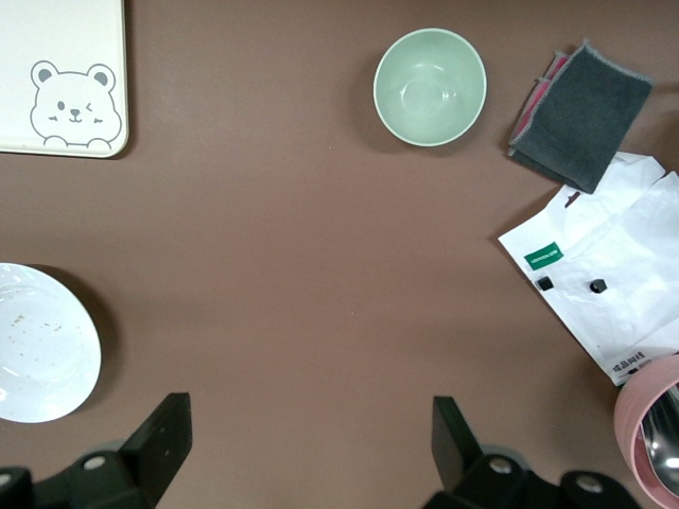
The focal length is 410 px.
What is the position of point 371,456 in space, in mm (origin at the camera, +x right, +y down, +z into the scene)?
(43, 290, 591)

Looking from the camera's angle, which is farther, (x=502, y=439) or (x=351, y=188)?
(x=502, y=439)

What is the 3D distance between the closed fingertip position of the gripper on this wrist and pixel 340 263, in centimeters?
37.7

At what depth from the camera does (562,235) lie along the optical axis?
0.506 m

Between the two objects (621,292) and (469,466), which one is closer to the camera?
(469,466)

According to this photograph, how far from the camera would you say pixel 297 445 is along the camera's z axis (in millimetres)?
592

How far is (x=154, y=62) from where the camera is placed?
0.498 metres

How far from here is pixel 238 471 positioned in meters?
0.605

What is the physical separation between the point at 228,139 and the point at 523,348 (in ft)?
1.550

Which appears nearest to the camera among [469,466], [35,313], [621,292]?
[469,466]

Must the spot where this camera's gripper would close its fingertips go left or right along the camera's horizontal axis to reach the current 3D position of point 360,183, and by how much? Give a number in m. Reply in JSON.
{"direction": "right", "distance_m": 0.033}

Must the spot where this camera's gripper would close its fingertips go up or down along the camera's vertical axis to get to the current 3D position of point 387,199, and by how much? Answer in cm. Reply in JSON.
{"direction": "up", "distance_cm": 13.1}

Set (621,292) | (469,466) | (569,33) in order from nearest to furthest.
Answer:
1. (469,466)
2. (569,33)
3. (621,292)

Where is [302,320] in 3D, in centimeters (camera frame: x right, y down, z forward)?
(-5.3, 8.7, 55.5)

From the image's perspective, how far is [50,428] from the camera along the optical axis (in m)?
0.604

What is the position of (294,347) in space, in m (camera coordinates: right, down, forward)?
(-0.065, 0.125, 0.562)

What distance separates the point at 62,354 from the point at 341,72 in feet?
1.767

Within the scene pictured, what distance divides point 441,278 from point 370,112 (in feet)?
0.747

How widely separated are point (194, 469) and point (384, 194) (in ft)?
1.604

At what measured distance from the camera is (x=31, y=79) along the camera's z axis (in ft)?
1.658

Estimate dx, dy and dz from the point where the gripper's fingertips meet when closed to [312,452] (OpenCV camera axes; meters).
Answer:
(-0.032, 0.225, 0.430)

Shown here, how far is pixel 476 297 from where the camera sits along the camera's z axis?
538 millimetres

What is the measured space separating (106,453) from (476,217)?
0.482m

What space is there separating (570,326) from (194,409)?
0.531 m

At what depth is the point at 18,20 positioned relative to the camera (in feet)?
1.619

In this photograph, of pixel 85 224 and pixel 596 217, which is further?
pixel 85 224

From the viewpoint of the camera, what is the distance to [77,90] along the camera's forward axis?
506 mm
